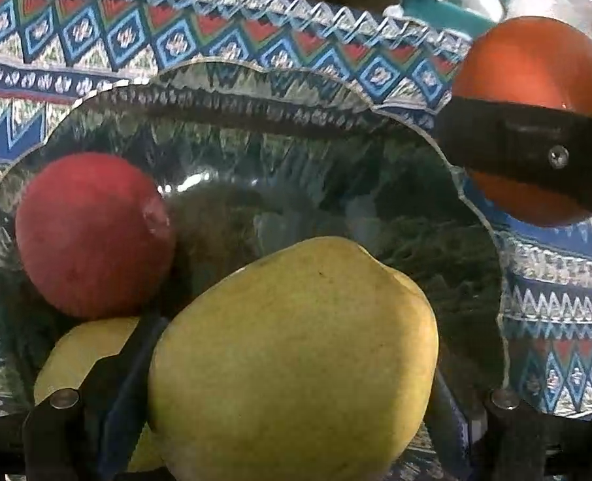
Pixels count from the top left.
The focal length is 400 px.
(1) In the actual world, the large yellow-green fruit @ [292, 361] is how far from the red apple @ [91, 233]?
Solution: Around 106 mm, point to point.
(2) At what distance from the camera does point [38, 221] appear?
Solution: I'd estimate 132 mm.
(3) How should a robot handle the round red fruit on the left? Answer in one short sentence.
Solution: Grip it gently around its sides so that it doesn't bruise or roll away.
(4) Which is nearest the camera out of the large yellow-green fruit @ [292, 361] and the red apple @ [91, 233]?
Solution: Pretty sure it's the large yellow-green fruit.
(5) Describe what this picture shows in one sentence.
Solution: A black gripper has its fingers on either side of a big yellow-green fruit over a dark, wavy-edged bowl with a red fruit and another yellow fruit, while an orange-red round object with a black bar across it sits at the upper right above a patterned cloth.
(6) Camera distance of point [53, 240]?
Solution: The camera is 133 mm from point [53, 240].
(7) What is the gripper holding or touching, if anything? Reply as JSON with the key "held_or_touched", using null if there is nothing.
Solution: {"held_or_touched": "large yellow-green fruit"}
